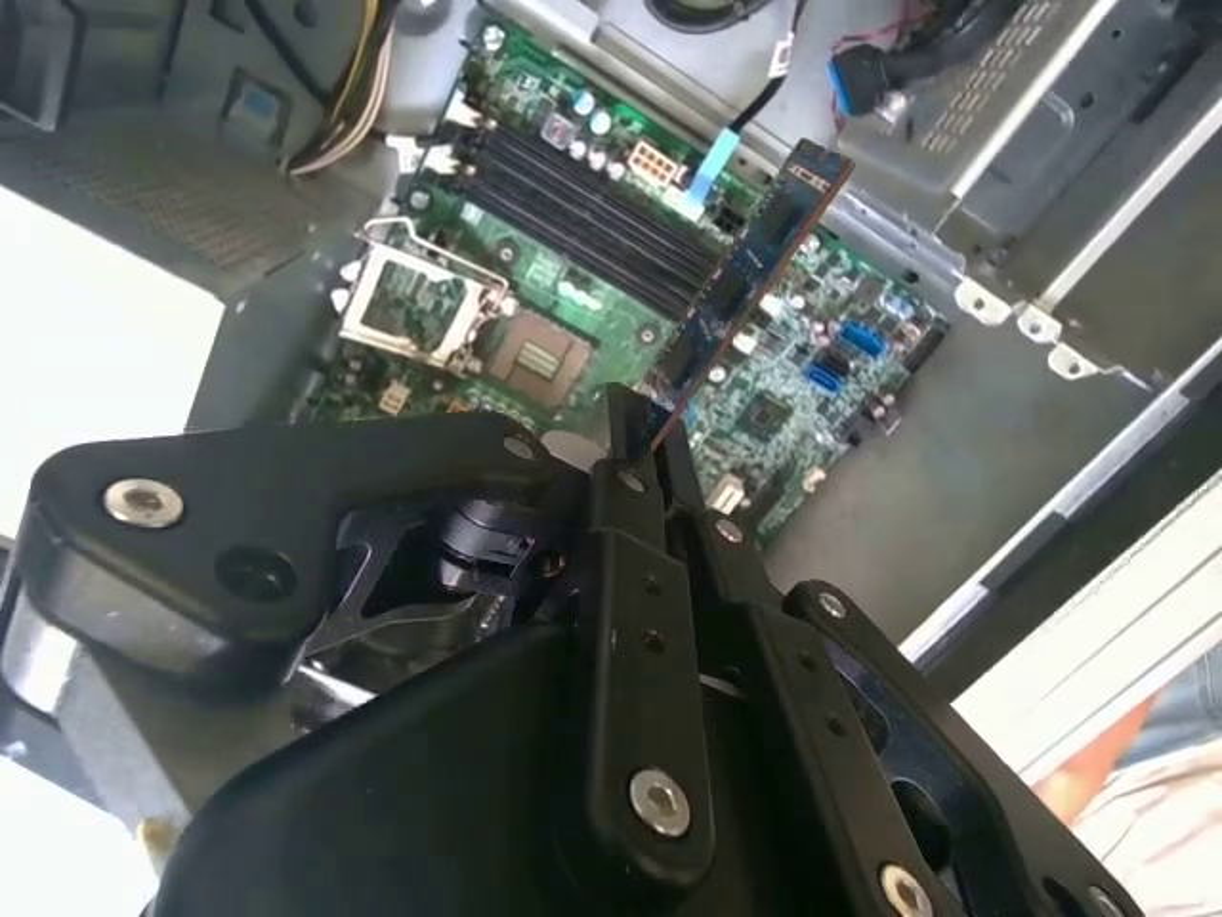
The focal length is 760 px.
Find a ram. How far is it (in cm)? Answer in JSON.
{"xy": [749, 270], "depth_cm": 14.0}
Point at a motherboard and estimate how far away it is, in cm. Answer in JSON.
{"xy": [793, 390], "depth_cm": 37.0}
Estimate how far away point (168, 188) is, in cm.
24.5
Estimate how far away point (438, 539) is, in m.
0.10
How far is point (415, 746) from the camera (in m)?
0.07
